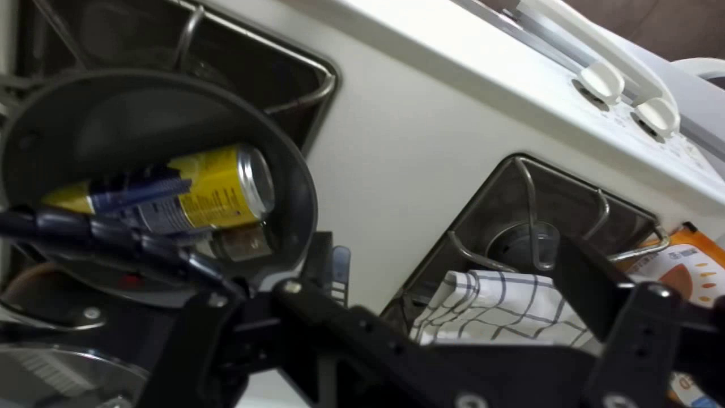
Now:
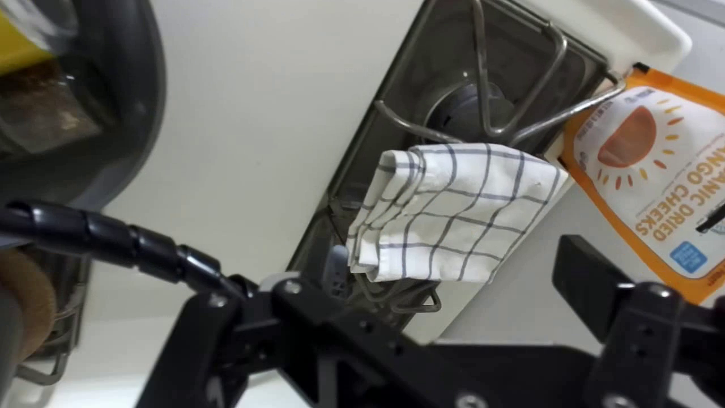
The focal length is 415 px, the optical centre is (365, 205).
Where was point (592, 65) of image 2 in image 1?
[642, 220]
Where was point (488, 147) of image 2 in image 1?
[536, 278]
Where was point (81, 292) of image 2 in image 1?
hidden
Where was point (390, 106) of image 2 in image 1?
[459, 236]
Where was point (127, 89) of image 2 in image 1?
[290, 229]
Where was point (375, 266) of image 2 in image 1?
hidden
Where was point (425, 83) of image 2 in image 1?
[490, 221]
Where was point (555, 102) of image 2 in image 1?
[605, 245]
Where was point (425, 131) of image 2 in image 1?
[484, 260]
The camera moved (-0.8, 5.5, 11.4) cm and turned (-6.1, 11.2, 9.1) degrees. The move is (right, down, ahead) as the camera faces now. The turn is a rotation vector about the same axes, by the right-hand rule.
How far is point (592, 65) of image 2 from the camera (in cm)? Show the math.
In image 1: (642, 220)
Lens distortion: small
Corrected for the turn = (642, 220) rotated by (6.1, -11.2, -9.1) degrees = (534, 143)
Parallax in y = 143 - 65 = 78 px
Pixels from centre = 143 - 205 = -62 px
Depth = (focal length × move down - pixels from centre × move ahead) / parallax = (415 × 5.5 - (-62) × 11.4) / 78 = (2282.5 - (-706.8)) / 78 = 2989.3 / 78 = 38.3 cm
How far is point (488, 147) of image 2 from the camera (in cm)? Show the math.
In image 1: (536, 278)
Lens distortion: small
Corrected for the turn = (536, 278) rotated by (6.1, -11.2, -9.1) degrees = (451, 210)
Parallax in y = 210 - 147 = 63 px
Pixels from centre = 210 - 205 = 5 px
Depth = (focal length × move down - pixels from centre × move ahead) / parallax = (415 × 5.5 - 5 × 11.4) / 63 = (2282.5 - 57) / 63 = 2225.5 / 63 = 35.3 cm
